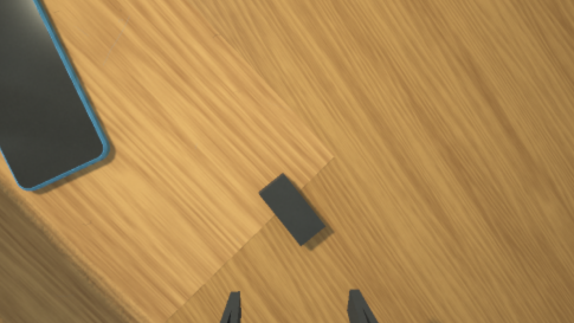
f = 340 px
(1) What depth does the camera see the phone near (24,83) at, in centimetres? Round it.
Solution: 23cm
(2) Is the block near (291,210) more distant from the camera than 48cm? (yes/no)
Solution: No
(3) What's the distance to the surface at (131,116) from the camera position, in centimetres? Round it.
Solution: 25cm
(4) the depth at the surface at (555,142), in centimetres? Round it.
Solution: 28cm
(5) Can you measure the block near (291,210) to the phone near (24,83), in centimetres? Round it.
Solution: 21cm
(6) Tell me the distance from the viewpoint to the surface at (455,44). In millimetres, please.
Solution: 267mm
